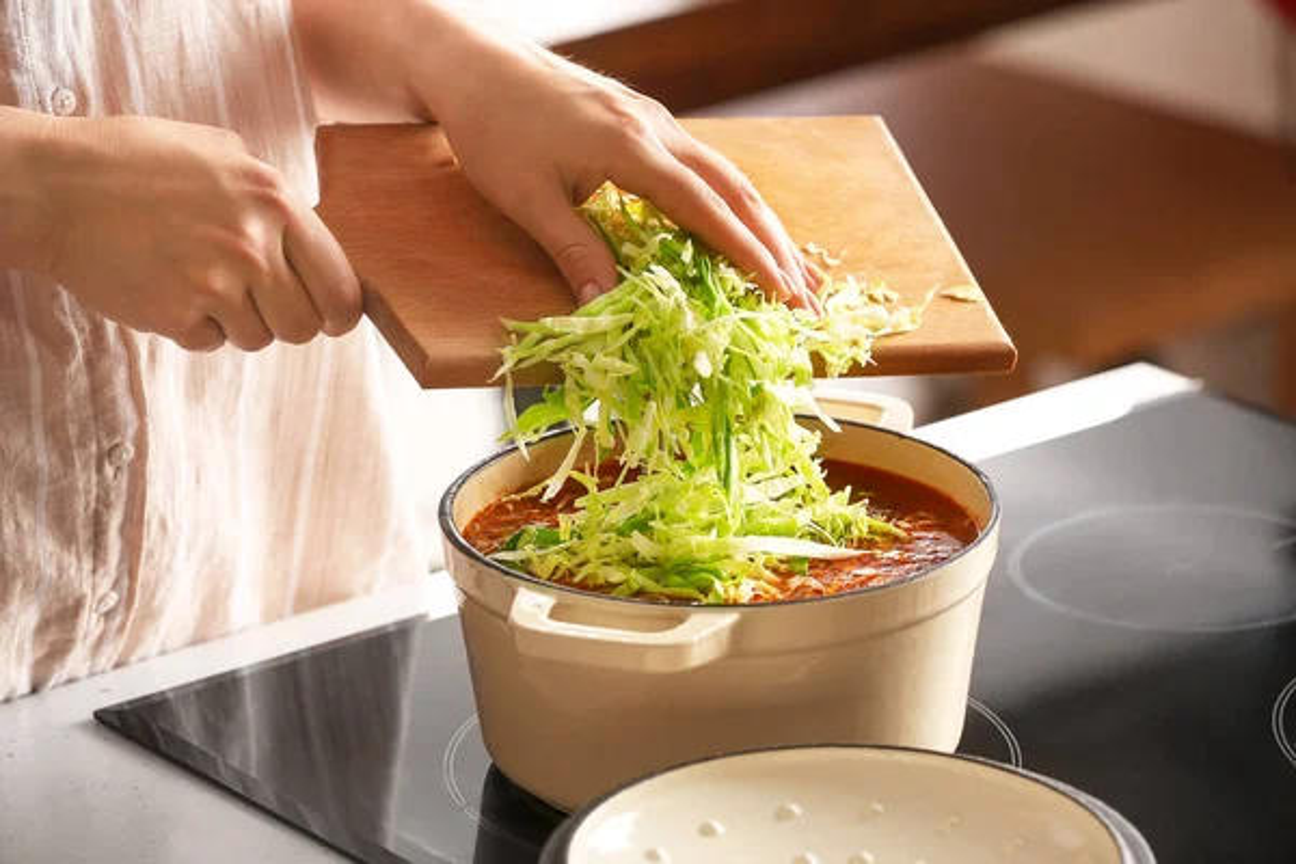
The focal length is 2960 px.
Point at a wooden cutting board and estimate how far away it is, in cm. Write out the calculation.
Pixel: (504, 273)
Opposite edges: (335, 234), (957, 253)
Size in the image = √((957 - 335)² + (253 - 234)²) = 622 px
Real size ≈ 27.5 cm
Distance from the camera = focal length × real size / size in the image = 2960 × 27.5 / 622 = 130.9 cm
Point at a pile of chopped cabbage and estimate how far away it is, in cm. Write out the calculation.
Pixel: (692, 424)
Opposite edges: (692, 238), (692, 601)
Size in the image = 601 - 238 = 363 px
Real size ≈ 14.7 cm
Distance from the camera = focal length × real size / size in the image = 2960 × 14.7 / 363 = 119.9 cm
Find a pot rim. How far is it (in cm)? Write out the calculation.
Pixel: (713, 605)
Opposite edges: (446, 536), (999, 519)
Size in the image = √((999 - 446)² + (536 - 519)²) = 553 px
Real size ≈ 22.2 cm
Distance from the camera = focal length × real size / size in the image = 2960 × 22.2 / 553 = 118.8 cm
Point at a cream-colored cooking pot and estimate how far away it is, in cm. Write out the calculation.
Pixel: (718, 659)
Opposite edges: (476, 677), (981, 599)
Size in the image = √((981 - 476)² + (677 - 599)²) = 511 px
Real size ≈ 19.5 cm
Distance from the camera = focal length × real size / size in the image = 2960 × 19.5 / 511 = 113.0 cm
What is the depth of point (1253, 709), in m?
1.272
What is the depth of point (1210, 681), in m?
1.300
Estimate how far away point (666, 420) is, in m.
1.192
